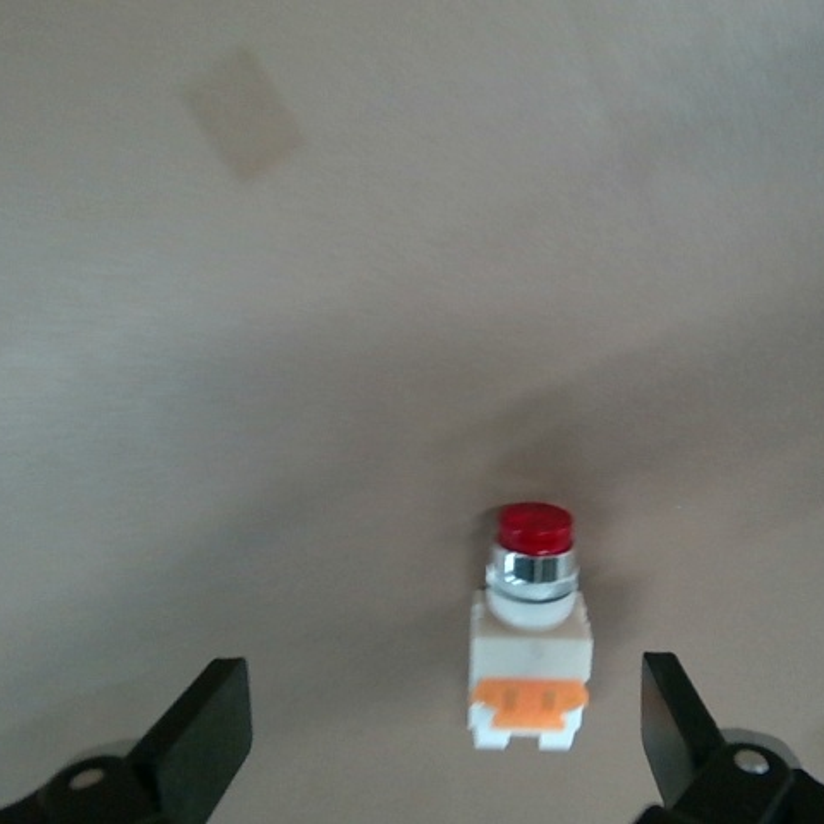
In gripper coordinates, the offset from the fingertips to the red button is 2.4 cm right, 2.6 cm up and 3.7 cm forward.
